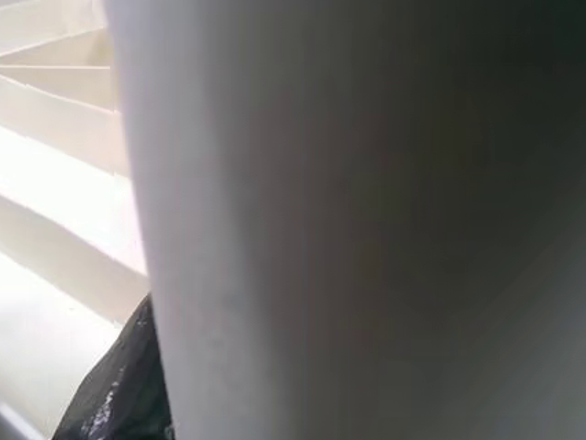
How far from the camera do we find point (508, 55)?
0.042 metres

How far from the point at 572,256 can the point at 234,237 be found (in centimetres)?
3.1

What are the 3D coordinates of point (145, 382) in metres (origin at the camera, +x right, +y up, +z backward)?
(-0.017, -0.018, -0.063)

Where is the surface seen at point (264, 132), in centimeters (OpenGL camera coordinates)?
(-0.2, 0.8, -4.8)

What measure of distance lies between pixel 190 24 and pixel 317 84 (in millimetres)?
12

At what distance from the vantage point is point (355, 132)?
46mm

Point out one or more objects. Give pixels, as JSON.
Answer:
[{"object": "leg", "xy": [399, 204]}]

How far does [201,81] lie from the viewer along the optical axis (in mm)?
49

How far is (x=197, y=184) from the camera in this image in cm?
5.4

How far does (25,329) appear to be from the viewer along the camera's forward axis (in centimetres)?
18.4

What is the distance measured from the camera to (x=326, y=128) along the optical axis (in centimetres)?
4.6

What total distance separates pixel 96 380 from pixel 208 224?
2.7 cm

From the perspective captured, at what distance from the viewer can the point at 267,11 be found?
0.044 m

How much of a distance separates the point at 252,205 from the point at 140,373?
0.027m

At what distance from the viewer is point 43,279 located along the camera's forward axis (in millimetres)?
208
